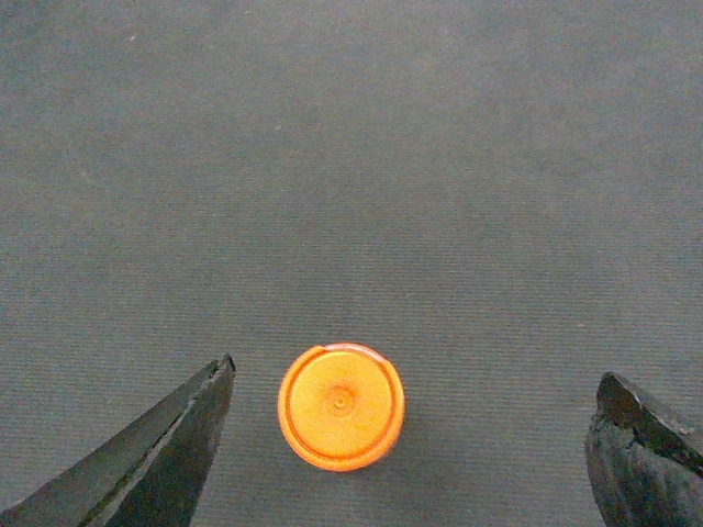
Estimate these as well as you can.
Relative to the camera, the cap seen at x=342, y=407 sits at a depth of 6.5 inches.
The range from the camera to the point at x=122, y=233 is 12.1 inches.
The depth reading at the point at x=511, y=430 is 9.2 inches.
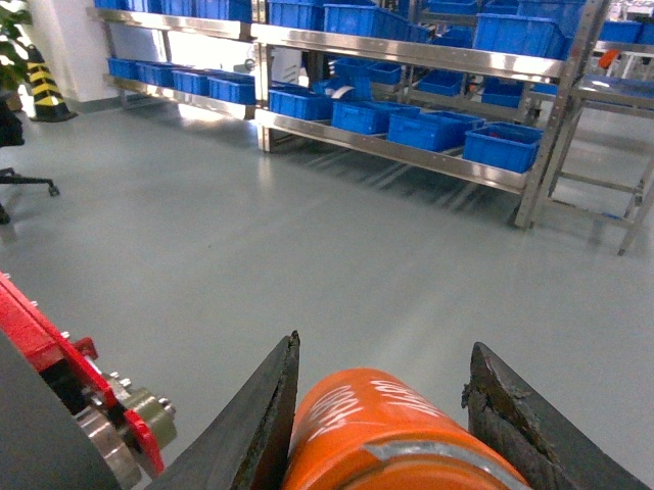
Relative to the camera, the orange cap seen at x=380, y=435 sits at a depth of 2.8 inches.
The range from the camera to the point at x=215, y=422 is 2.7 inches.
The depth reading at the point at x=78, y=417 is 15.3 inches.
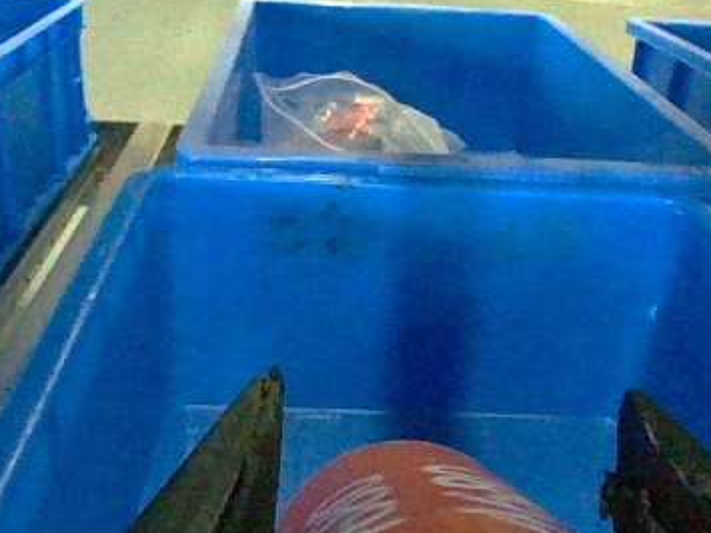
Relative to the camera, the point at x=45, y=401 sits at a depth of 10.3 inches.
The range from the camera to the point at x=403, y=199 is 17.6 inches.
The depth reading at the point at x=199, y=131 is 19.1 inches.
